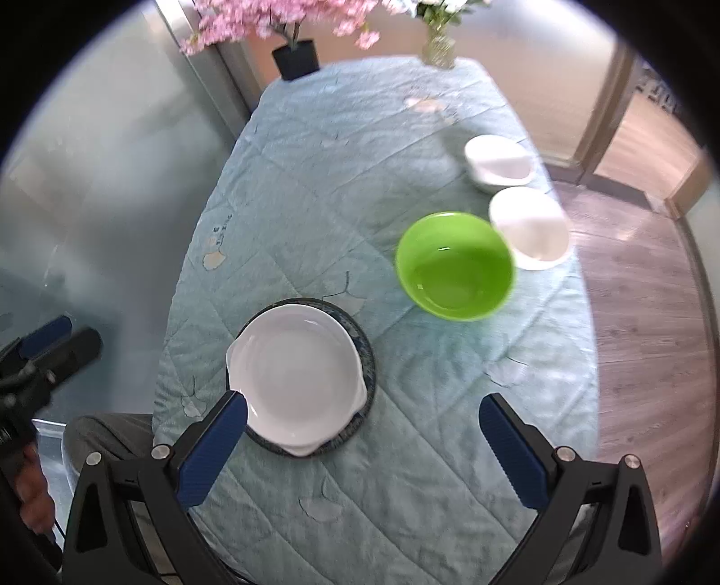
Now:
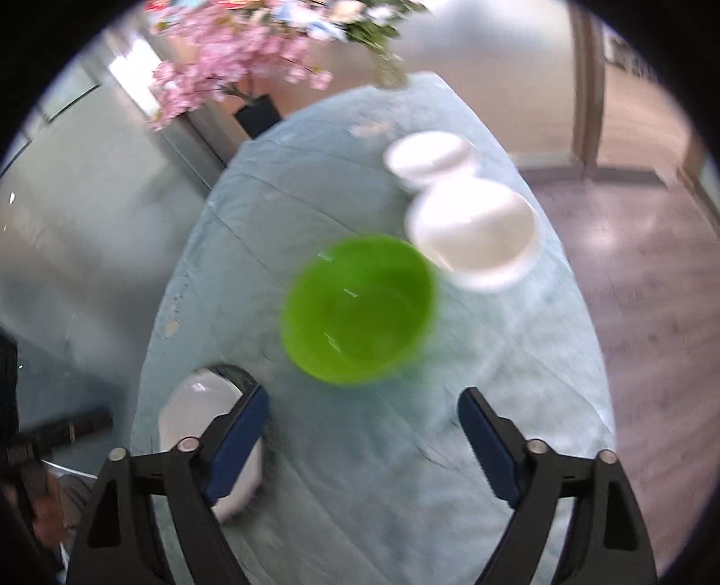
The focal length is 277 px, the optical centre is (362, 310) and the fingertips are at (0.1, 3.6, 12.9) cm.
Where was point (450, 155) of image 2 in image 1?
[513, 160]
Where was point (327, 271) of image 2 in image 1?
[427, 232]
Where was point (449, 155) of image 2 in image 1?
[512, 160]
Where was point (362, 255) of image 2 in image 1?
[459, 229]
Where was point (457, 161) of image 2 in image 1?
[518, 166]
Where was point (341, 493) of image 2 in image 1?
[427, 409]
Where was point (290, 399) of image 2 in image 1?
[381, 332]
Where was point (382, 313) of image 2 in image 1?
[459, 272]
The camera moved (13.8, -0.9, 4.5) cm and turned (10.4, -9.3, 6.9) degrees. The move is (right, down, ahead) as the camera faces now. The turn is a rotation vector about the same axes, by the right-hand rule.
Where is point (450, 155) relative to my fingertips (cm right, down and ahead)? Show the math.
In image 1: (513, 160)
Lens distortion: too large to triangulate
Depth ≈ 26.4 cm
Right of the camera ≈ 9.9 cm
Down from the camera ≈ -17.4 cm
From the fingertips = (right, down, depth) - fingertips = (9.9, -17.4, 26.4) - (0.1, 3.6, 12.9) = (9.8, -21.0, 13.5) cm
Would the fingertips close on that exact spot? no
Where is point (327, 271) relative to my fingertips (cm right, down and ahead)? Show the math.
In image 1: (427, 232)
Lens distortion: small
With the camera's turn undone = (427, 232) rotated by (-10.4, 9.3, -6.9) degrees = (466, 272)
Parallax in x = 466 - 327 = 139 px
Pixels from centre = 466 - 362 = 104 px
Depth = (focal length · move right - pixels from centre · move ahead) / parallax = (277 · 13.8 - 104 · 4.5) / 139 = (3822.6 - 468) / 139 = 3354.6 / 139 = 24.1 cm
Right of the camera = (x - centre x) · depth / focal length = (327 - 362) · 24.1 / 277 = -3.0 cm
Down from the camera = (y - centre y) · depth / focal length = (271 - 310) · 24.1 / 277 = -3.4 cm
From the fingertips = (right, down, depth) - fingertips = (-3.0, -3.4, 24.1) - (0.1, 3.6, 12.9) = (-3.1, -7.0, 11.2) cm
Would the fingertips close on that exact spot? no
